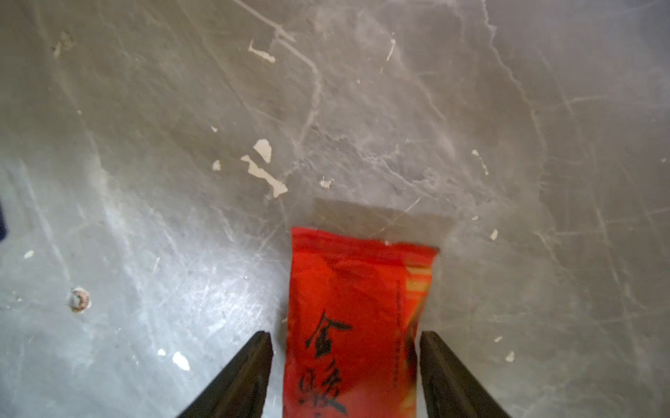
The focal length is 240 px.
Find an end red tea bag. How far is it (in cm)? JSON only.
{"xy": [359, 282], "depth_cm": 8.8}
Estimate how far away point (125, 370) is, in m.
0.11
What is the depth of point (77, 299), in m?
0.10
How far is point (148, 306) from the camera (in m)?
0.10
